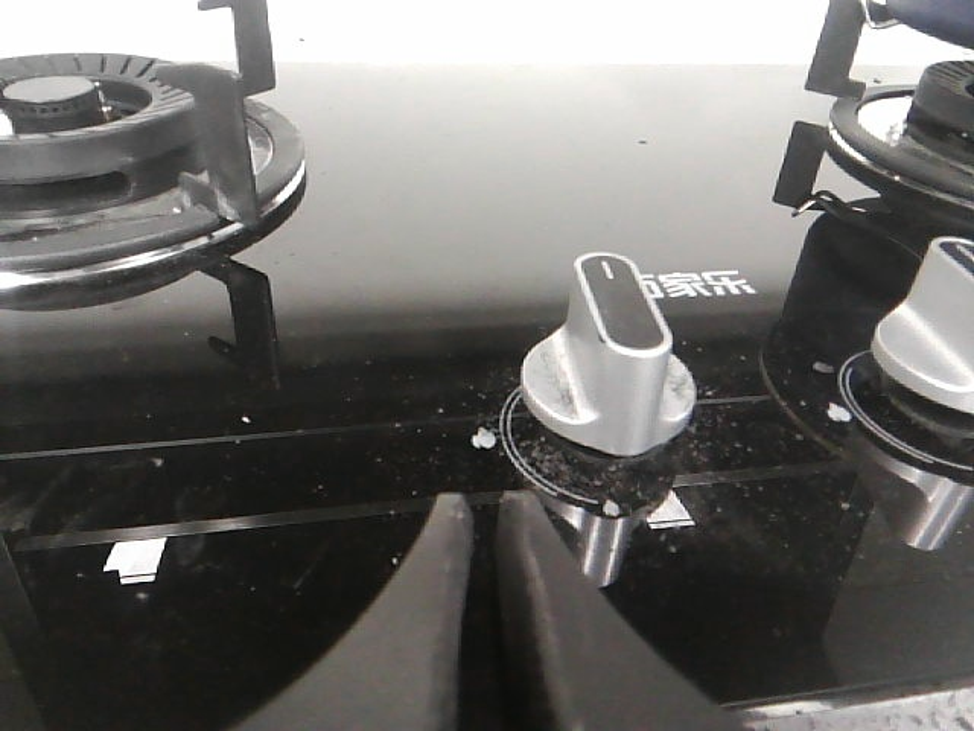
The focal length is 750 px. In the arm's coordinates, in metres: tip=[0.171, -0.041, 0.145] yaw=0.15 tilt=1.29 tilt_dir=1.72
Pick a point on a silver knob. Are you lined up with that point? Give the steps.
Silver knob: pixel (609, 373)
Where the gripper would land if lowered straight down: (476, 697)
Offset right in the picture: about 0.029 m
Offset up in the picture: about 0.055 m
Picture right, in the arm's axes = (cos(yaw), sin(yaw)) = (cos(0.15), sin(0.15)) = (0.989, 0.149)
Picture up, in the arm's axes = (-sin(yaw), cos(yaw)) = (-0.149, 0.989)
Move = offset right * picture right + offset up * picture up = 0.029 * (0.989, 0.149) + 0.055 * (-0.149, 0.989) = (0.020, 0.059) m
Target = tip + move = (0.171, -0.041) + (0.020, 0.059) = (0.191, 0.018) m
Length of the move = sqrt(0.020^2 + 0.059^2) = 0.062 m
Lined up (within 0.02 m)? 0.062 >= 0.02, so no
